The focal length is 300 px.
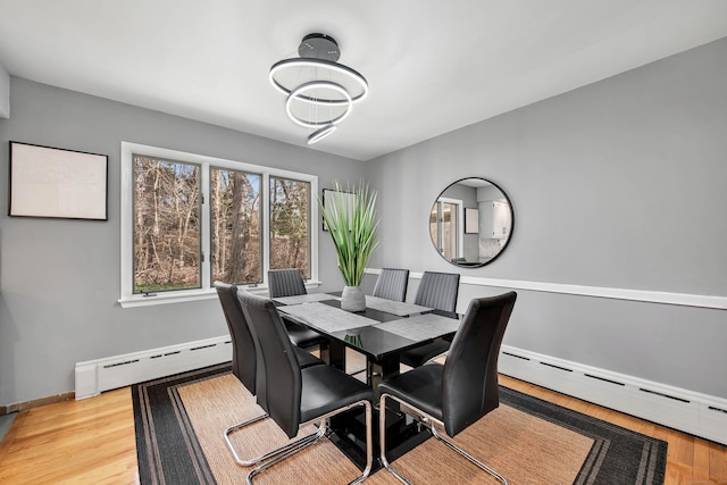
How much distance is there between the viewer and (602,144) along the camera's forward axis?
2.46 meters

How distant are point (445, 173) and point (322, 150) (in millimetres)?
1746

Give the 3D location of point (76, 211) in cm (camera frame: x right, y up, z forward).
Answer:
(-240, 26, 252)

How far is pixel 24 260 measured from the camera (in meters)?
2.35

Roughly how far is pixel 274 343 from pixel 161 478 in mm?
1115

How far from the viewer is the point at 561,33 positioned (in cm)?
190

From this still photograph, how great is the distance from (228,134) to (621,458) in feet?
14.0

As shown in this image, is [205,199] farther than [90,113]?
Yes

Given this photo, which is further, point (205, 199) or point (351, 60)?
point (205, 199)

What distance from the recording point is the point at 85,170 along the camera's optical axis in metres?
2.56

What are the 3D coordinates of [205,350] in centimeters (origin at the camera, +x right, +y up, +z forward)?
(-164, -112, 312)

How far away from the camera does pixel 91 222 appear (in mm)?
2602

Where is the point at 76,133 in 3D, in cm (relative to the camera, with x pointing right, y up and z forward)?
(-243, 92, 255)

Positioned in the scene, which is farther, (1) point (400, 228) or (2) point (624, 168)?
(1) point (400, 228)

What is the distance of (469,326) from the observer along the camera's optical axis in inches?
51.2

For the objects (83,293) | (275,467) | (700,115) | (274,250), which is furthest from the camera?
(274,250)

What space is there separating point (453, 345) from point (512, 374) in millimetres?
2050

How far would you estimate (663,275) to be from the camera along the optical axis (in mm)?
2180

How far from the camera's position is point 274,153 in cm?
377

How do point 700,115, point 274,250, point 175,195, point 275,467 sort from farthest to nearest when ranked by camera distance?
1. point 274,250
2. point 175,195
3. point 700,115
4. point 275,467

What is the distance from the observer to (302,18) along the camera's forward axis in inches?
69.2

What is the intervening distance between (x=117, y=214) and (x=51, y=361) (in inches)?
50.7

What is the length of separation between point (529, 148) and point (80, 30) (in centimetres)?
352
